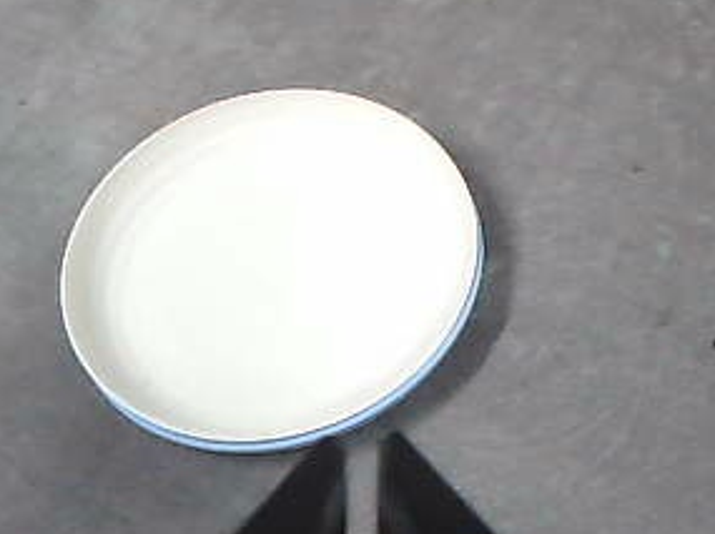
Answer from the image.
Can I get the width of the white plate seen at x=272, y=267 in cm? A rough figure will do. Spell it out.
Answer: twenty centimetres
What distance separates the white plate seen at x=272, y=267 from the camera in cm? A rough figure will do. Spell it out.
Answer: fifty-five centimetres
